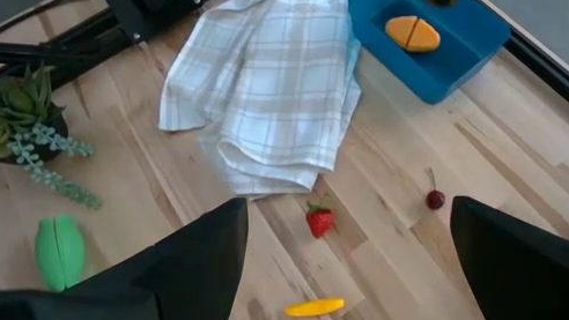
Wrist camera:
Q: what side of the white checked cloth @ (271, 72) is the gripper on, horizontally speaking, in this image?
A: right
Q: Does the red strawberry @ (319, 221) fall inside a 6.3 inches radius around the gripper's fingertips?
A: No
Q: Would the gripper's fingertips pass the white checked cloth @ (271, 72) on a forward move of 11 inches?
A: No
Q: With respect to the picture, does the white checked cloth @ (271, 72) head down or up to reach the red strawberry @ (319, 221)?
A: down
